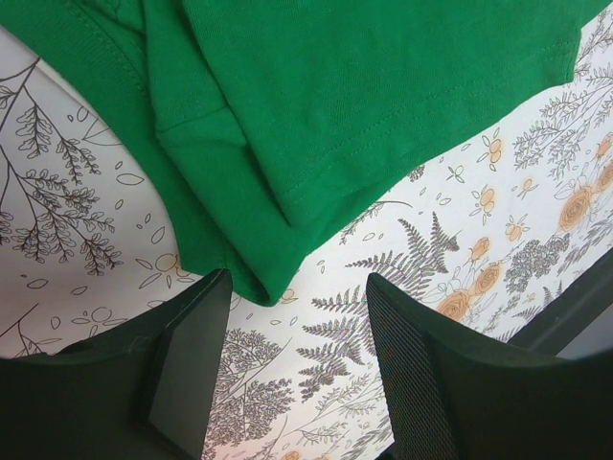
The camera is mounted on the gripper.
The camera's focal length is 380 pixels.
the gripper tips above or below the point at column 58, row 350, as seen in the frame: above
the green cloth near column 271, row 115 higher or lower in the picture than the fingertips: higher
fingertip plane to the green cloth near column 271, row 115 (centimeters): 5
